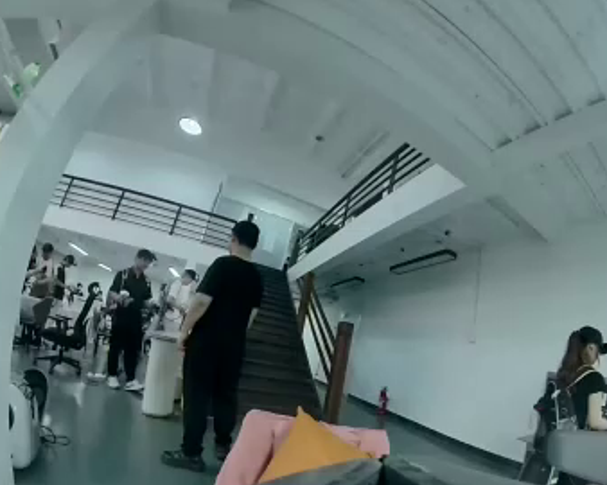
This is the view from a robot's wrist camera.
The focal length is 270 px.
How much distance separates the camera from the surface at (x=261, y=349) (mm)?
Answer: 3826
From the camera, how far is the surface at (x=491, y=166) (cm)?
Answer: 181.1
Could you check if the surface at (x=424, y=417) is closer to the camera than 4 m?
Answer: yes
